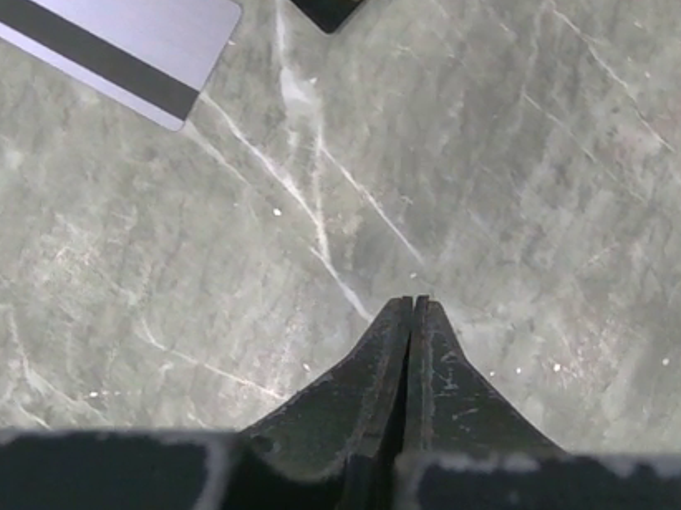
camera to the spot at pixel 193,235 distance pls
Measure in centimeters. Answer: Maybe 28.7cm.
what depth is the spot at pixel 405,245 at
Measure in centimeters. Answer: Around 27.9cm.
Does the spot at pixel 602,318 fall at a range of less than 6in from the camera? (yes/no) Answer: No.
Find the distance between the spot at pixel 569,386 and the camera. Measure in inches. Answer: The depth is 11.0in.
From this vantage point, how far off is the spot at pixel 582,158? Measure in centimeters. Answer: I'd say 26.9cm.
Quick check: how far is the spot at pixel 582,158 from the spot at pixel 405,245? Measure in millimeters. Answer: Around 78mm.
